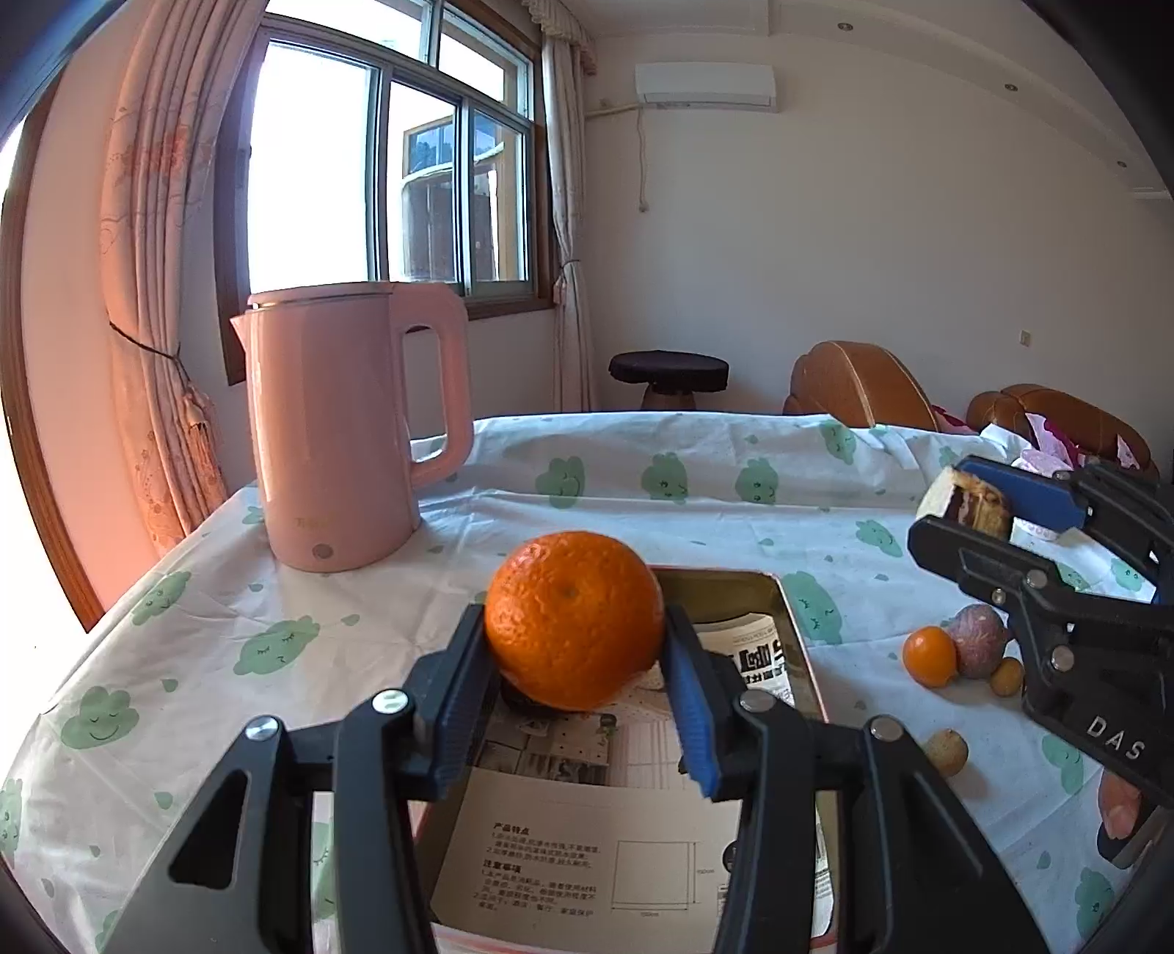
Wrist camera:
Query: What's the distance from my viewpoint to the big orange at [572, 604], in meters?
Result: 0.099 meters.
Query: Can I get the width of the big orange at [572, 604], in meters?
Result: 0.043 meters.
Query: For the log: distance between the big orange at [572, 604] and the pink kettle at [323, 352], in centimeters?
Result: 26.5 centimeters.
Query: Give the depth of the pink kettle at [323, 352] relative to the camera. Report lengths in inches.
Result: 10.2 inches.
